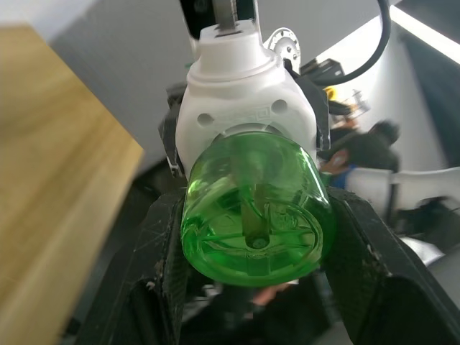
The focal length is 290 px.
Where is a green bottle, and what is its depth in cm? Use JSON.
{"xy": [259, 224], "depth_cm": 7.3}
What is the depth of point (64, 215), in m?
0.347
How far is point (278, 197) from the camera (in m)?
0.069
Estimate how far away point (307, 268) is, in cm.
7.9
